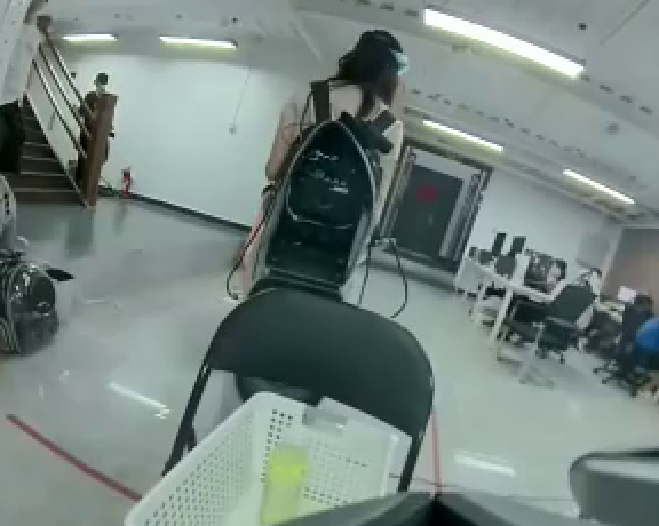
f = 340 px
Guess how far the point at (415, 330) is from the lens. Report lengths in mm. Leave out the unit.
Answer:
3231
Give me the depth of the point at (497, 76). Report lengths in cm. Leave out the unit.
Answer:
331.4
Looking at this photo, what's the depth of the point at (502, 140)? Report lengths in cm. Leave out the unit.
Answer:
452.9
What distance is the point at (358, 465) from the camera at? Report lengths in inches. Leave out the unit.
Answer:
21.3
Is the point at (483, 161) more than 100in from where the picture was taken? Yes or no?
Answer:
Yes
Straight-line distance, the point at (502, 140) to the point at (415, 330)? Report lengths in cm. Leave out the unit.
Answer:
322.9
